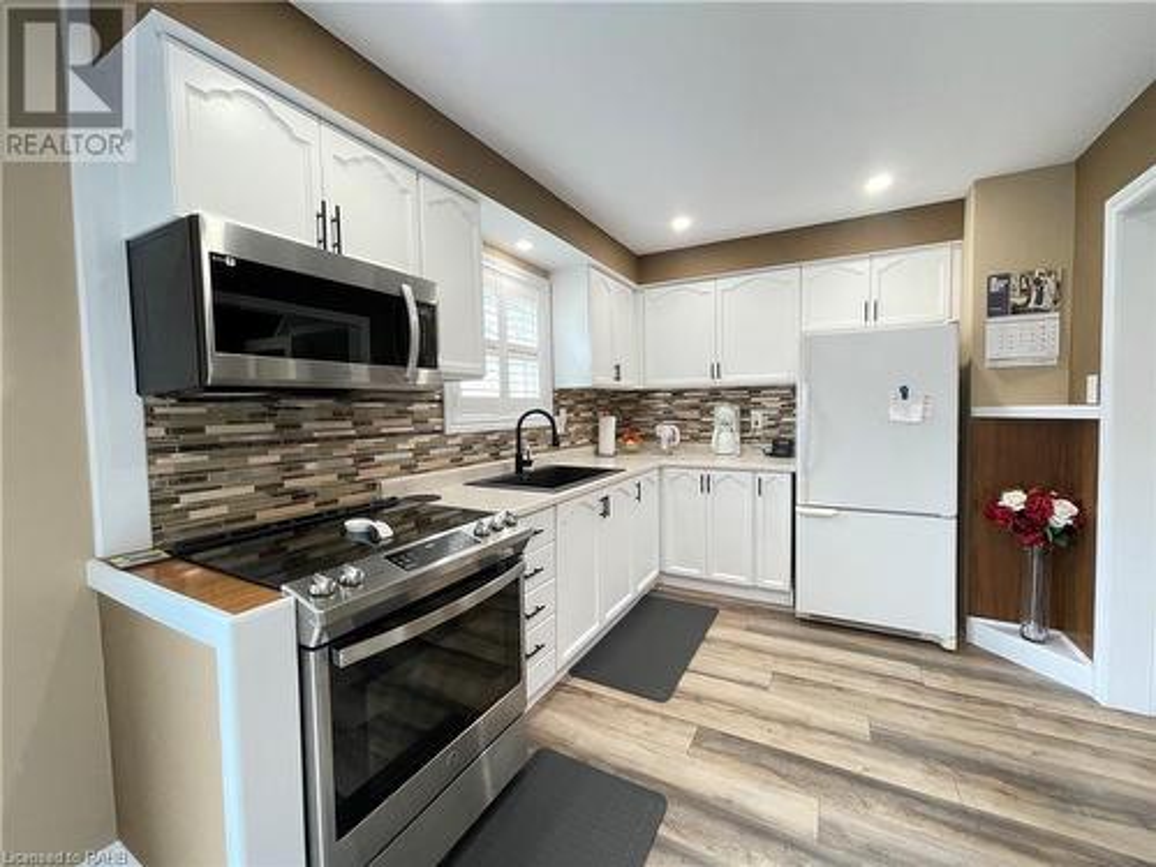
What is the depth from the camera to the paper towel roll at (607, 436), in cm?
362.5
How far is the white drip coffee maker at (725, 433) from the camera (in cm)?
354.1
